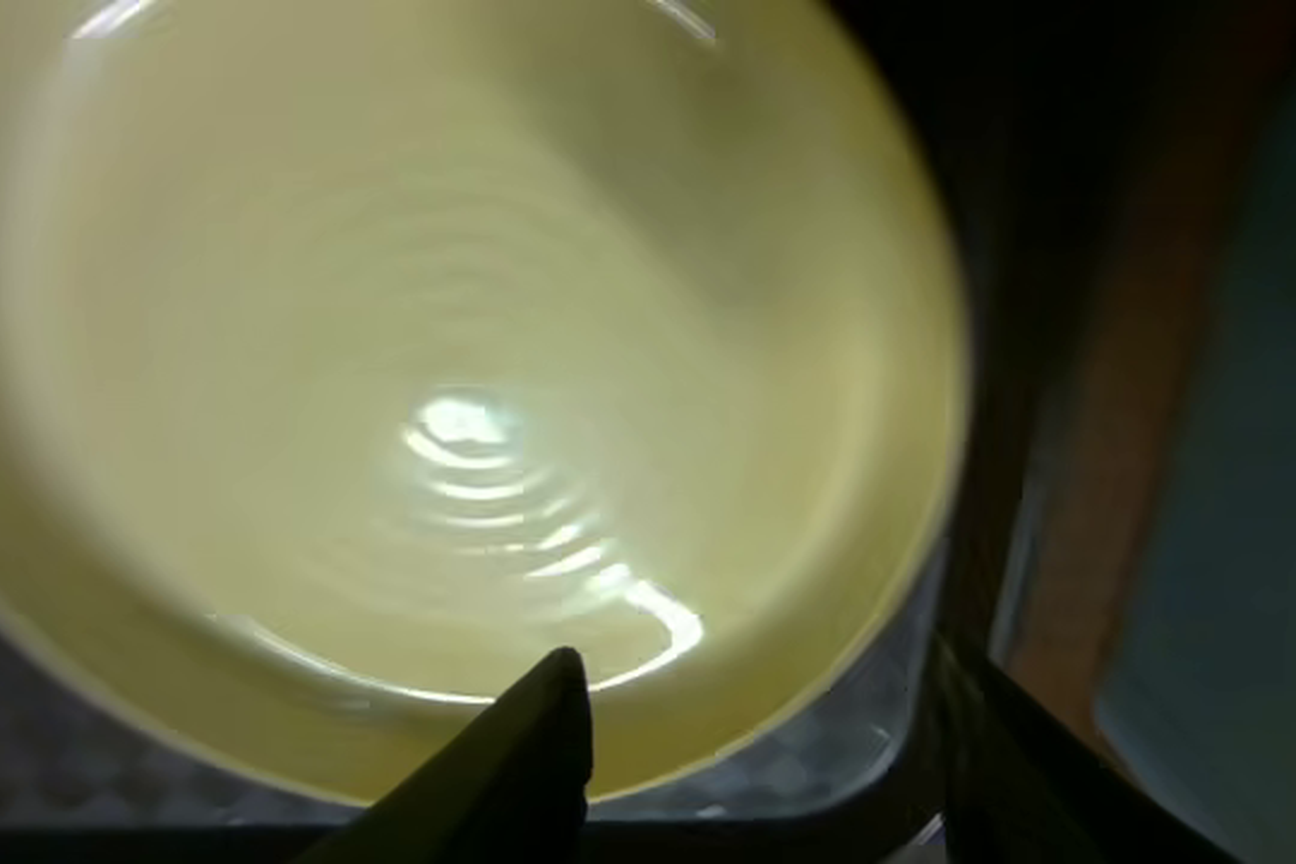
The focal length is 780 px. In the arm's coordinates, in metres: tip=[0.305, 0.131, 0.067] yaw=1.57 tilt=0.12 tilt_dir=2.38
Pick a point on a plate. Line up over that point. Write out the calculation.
Plate: pixel (466, 361)
Spot straight below the gripper: (718, 470)
Error right in the picture ~ -0.049 m
Error up in the picture ~ 0.026 m
Picture right, in the arm's axes = (cos(yaw), sin(yaw)) = (cos(1.57), sin(1.57)) = (0.001, 1.000)
Picture up, in the arm's axes = (-sin(yaw), cos(yaw)) = (-1.000, 0.001)
Move = error right * picture right + error up * picture up = -0.049 * (0.001, 1.000) + 0.026 * (-1.000, 0.001) = (-0.026, -0.049) m
Goal = tip + move = (0.305, 0.131) + (-0.026, -0.049) = (0.279, 0.082) m
Length of the move = sqrt((-0.026)**2 + (-0.049)**2) = 0.055 m
Lined up to begin with (within 0.02 m)? 0.055 >= 0.02, so no
